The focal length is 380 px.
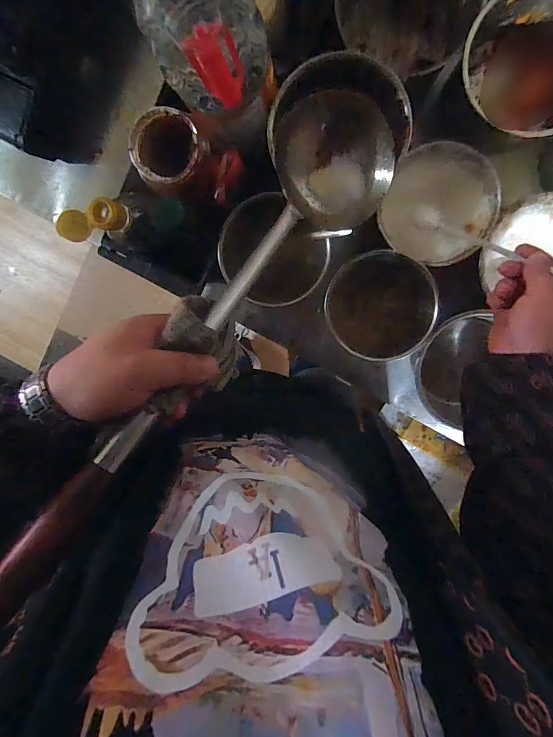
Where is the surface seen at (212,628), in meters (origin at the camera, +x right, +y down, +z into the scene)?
(-0.033, 0.134, 0.211)

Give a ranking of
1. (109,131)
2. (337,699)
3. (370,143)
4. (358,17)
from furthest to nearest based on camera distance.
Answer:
(109,131) > (358,17) > (370,143) > (337,699)

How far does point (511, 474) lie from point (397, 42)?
1.775ft

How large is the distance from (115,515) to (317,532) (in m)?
0.133

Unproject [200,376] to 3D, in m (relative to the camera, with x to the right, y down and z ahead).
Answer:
(-0.055, 0.005, 0.282)

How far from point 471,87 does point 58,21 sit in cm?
55.0

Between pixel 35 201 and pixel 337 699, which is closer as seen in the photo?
pixel 337 699

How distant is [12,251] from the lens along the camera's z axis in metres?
1.358

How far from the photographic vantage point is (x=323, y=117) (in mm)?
380

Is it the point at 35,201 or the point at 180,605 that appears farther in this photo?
the point at 35,201

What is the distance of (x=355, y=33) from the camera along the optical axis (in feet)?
1.556

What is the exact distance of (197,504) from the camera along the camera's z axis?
0.269 meters

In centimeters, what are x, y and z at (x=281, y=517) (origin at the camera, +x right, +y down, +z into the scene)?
(0.3, 9.6, 26.1)

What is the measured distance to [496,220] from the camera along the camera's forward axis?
1.432ft

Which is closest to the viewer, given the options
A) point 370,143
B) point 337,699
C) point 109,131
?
point 337,699

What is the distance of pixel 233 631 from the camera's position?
0.211 m

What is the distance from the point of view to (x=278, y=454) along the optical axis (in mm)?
303

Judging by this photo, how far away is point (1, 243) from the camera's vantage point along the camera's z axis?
1.362 meters

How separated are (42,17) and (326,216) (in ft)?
1.483

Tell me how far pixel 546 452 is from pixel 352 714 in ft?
0.833

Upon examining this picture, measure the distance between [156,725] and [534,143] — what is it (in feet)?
2.105

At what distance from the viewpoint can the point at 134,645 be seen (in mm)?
197

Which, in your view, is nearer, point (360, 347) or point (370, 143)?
point (370, 143)
